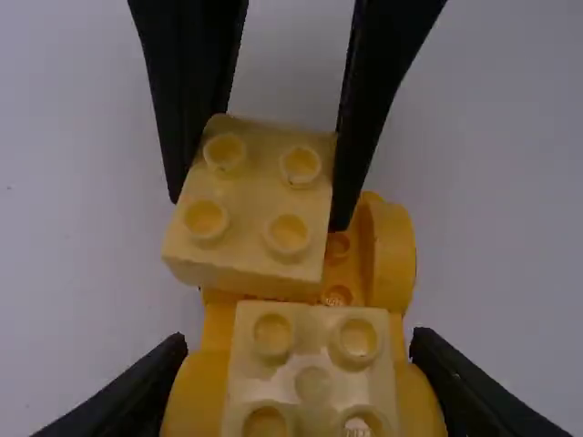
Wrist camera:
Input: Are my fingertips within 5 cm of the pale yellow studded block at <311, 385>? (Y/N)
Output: Y.
